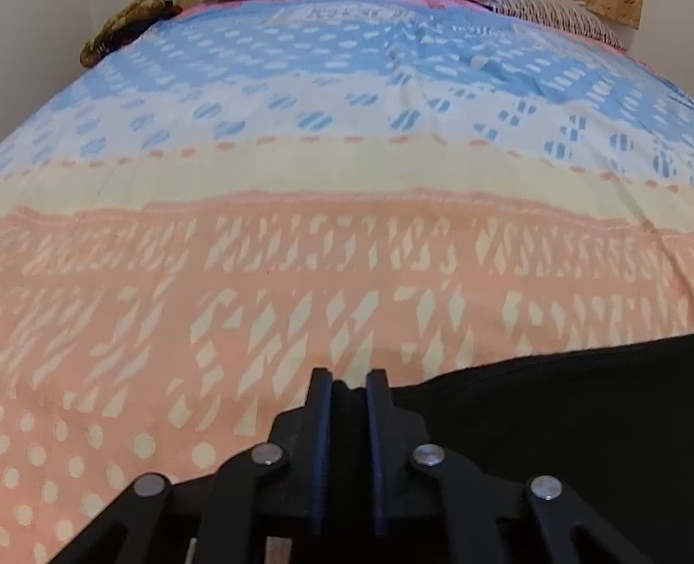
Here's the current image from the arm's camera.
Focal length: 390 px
Prompt: For this image, determine the depth of the point at (161, 277). (Unit: centimetres) Round it.
Response: The distance from the camera to the point at (161, 277) comes out to 17 cm.

Prompt: Measure the straight-line distance from the point at (161, 277) to the point at (587, 310). (Unit: centimetres) Round it.
Response: The segment joining the point at (161, 277) and the point at (587, 310) has a length of 21 cm.

Prompt: How much distance separates the camera from the point at (91, 230)? (Unit: centimetres) Round it.
Response: From where the picture was taken, the point at (91, 230) is about 20 cm away.

Prompt: Distance, the point at (91, 230) to the point at (483, 41)? (Unit: centimetres) Round it.
Response: A straight line from the point at (91, 230) to the point at (483, 41) would be 65 cm long.

Prompt: Depth estimate for the point at (67, 64), please. (Unit: centimetres) Round it.
Response: The camera is separated from the point at (67, 64) by 110 cm.

Prompt: At what distance from the camera does the point at (483, 41) appear? (Unit: centimetres) Round it.
Response: The point at (483, 41) appears at a camera distance of 54 cm.

Prompt: Next: the point at (384, 299) or the point at (405, 492), which is closer to the camera?
Response: Checking the point at (384, 299) against the point at (405, 492), the one with less depth is the point at (405, 492).

